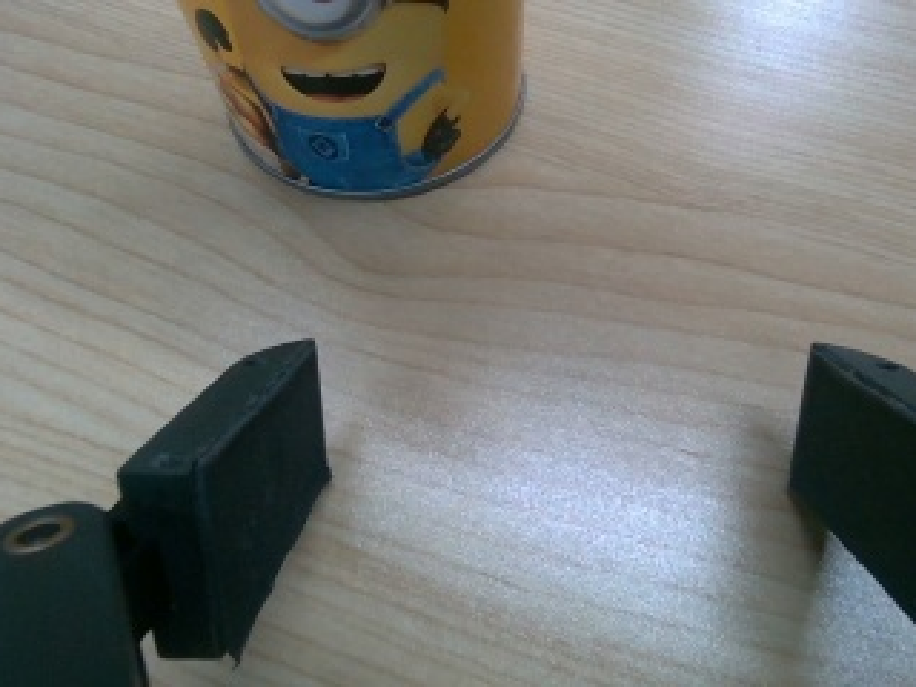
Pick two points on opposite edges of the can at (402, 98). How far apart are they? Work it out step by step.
Physical size: about 6.1 cm
Edges: (224, 98), (522, 98)
Apparent size = 522 - 224 = 298 px
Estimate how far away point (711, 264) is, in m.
0.124
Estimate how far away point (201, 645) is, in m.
0.064
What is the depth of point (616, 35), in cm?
15.7
